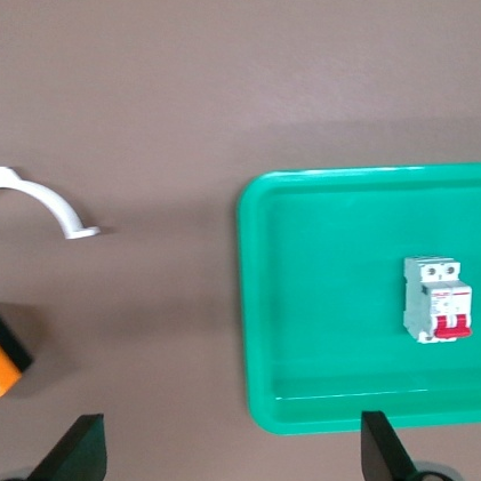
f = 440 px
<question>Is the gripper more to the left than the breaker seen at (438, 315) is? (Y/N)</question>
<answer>Y</answer>
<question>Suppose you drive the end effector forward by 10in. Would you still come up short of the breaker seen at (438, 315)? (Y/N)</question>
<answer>N</answer>
